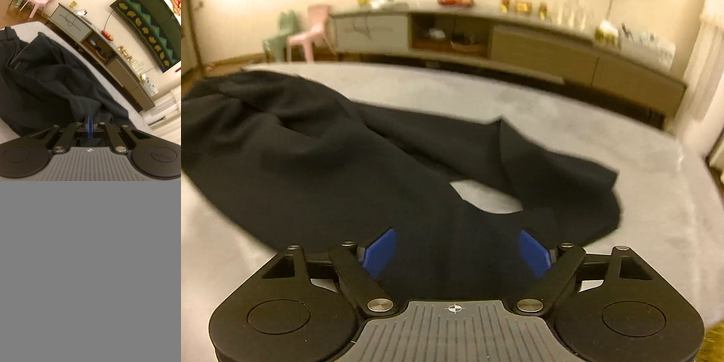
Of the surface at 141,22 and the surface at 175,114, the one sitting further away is the surface at 175,114.
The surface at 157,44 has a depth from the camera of one hundred thirty centimetres.
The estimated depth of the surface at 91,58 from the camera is one hundred sixty centimetres.
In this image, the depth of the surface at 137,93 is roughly one hundred sixty-five centimetres.
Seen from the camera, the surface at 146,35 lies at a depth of one hundred twenty-eight centimetres.
